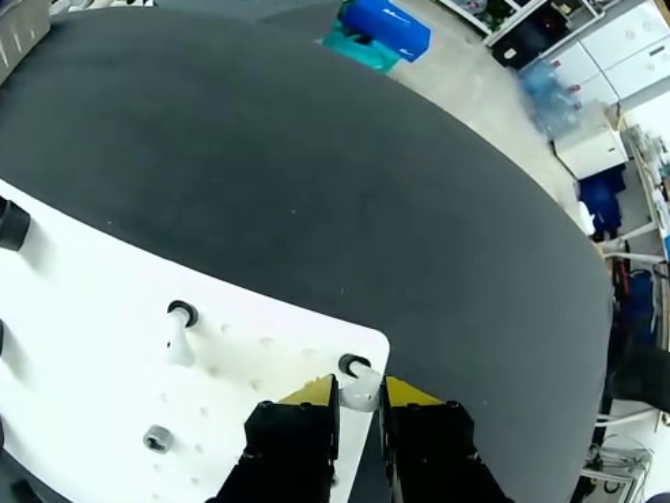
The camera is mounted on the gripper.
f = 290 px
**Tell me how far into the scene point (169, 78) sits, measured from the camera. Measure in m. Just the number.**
0.141

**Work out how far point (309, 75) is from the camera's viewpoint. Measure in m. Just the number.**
0.174

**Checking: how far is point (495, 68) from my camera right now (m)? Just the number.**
1.843

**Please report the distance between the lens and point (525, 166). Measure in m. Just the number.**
1.555

